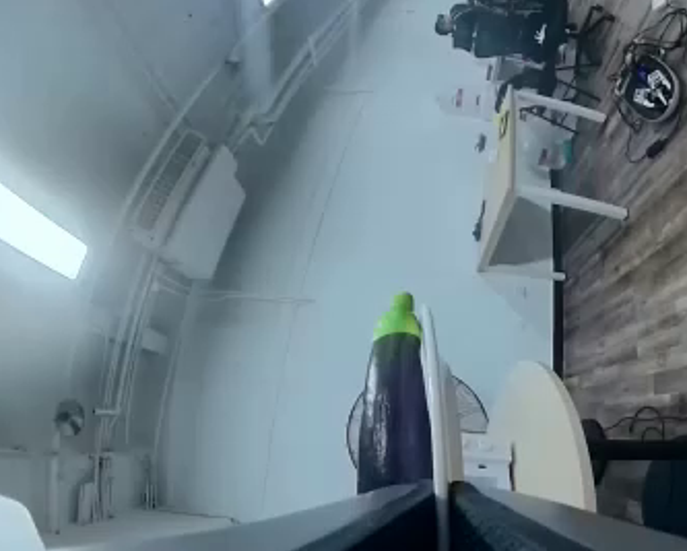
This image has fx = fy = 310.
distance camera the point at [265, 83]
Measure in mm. around 3161 mm
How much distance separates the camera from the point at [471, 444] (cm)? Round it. around 75 cm
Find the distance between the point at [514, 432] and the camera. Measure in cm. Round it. around 76 cm
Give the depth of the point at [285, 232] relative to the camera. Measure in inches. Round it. around 116 in
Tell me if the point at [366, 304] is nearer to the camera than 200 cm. no
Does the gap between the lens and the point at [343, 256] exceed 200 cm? yes
